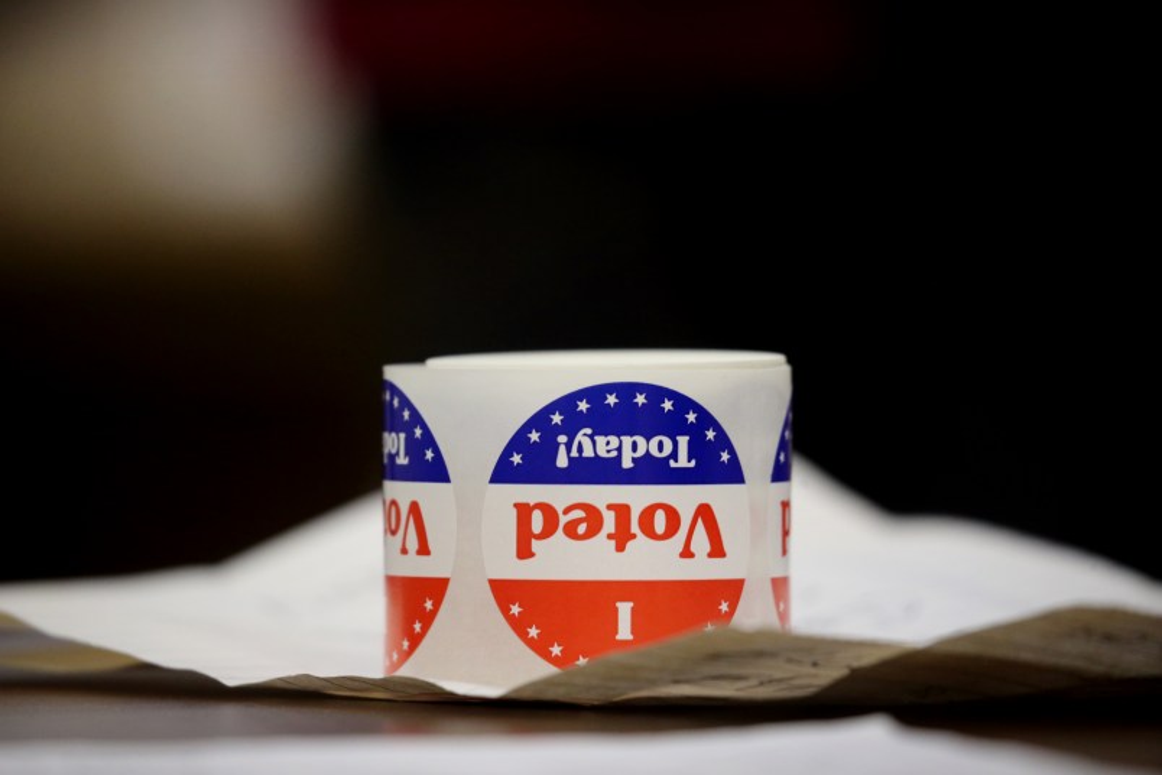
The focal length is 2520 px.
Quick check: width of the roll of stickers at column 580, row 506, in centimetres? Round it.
I'd say 7 cm.
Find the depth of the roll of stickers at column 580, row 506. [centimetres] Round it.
About 44 cm from the camera.
